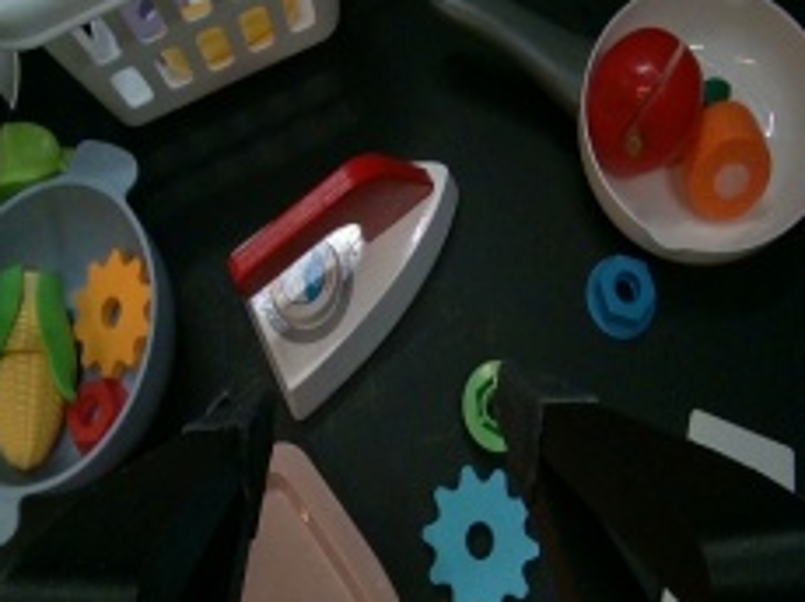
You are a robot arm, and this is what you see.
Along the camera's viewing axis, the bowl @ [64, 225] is 0.290 m out.
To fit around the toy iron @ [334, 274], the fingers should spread 0.074 m.
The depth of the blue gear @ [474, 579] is 0.249 m.
